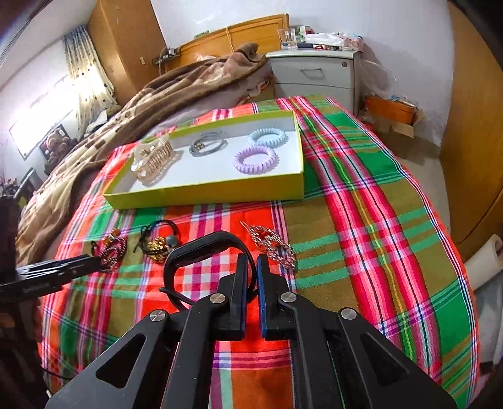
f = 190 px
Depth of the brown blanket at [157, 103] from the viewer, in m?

0.579 m

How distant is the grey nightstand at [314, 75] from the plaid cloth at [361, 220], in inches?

31.5 in

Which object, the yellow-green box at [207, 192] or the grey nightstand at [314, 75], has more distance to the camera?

The grey nightstand

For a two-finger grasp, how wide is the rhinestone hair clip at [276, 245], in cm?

2.0 cm

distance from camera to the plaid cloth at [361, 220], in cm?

15.4 cm

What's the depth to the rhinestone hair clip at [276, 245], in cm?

15.5 cm

